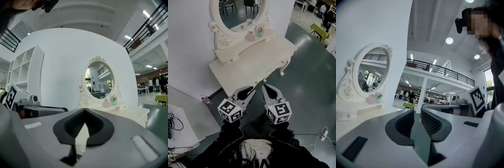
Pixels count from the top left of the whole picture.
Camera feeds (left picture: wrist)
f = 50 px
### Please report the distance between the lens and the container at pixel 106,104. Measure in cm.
Estimated at 59.9 cm.

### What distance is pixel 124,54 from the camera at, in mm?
Roughly 787 mm.

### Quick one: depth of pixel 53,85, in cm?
The camera is 68.8 cm from pixel 53,85.

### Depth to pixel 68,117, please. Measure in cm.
It's 6.4 cm away.

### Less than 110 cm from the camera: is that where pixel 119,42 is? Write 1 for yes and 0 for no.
0

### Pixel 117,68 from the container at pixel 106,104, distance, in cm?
62.0 cm or so.

